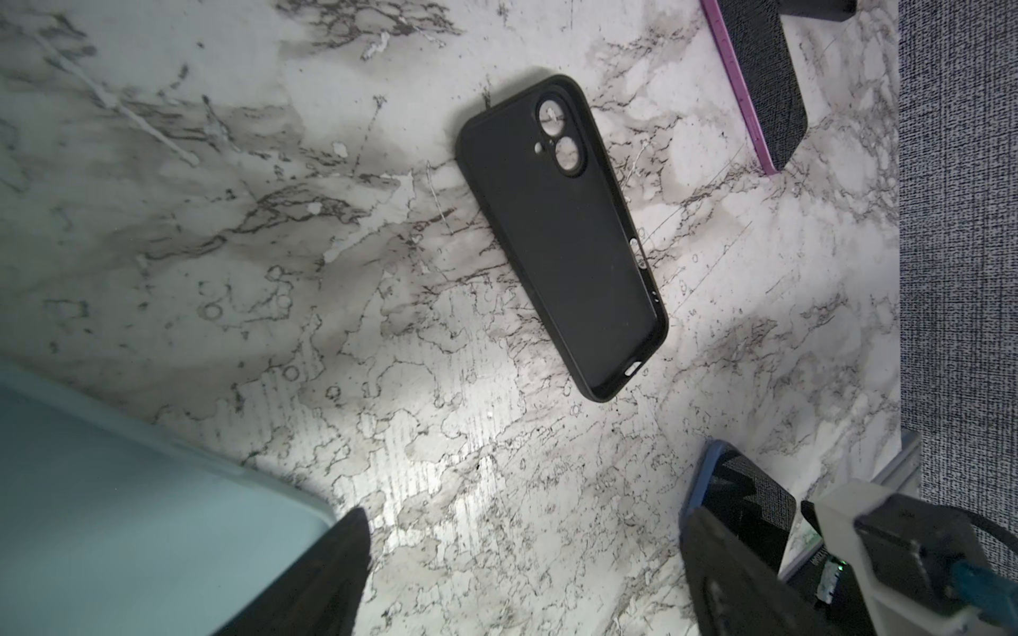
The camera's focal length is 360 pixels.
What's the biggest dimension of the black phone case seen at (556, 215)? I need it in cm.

Roughly 15.5 centimetres.

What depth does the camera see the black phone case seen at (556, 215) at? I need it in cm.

Roughly 18.6 centimetres.

